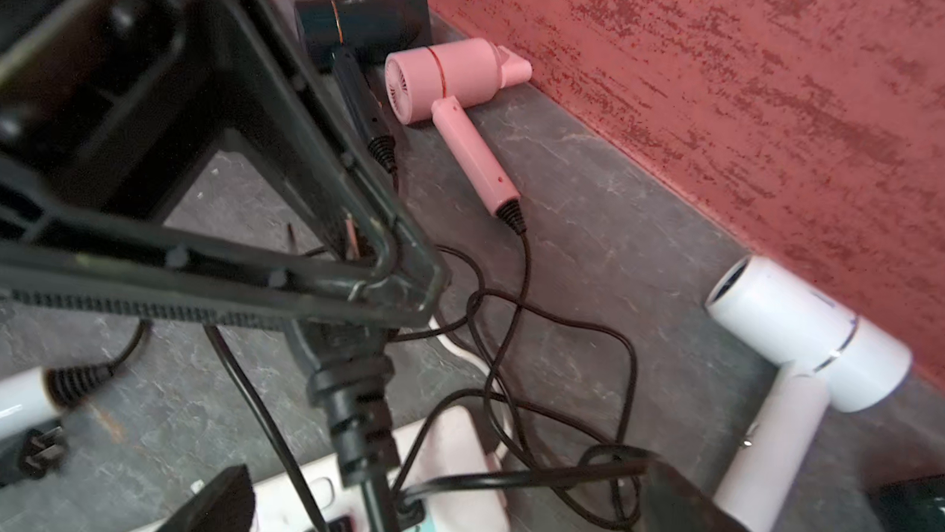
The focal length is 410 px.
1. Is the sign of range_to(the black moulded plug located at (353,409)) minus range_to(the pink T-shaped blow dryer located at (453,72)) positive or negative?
negative
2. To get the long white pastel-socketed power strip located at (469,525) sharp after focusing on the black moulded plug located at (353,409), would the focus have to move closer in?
no
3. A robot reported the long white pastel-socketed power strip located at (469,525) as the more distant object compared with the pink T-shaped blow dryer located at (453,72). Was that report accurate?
no
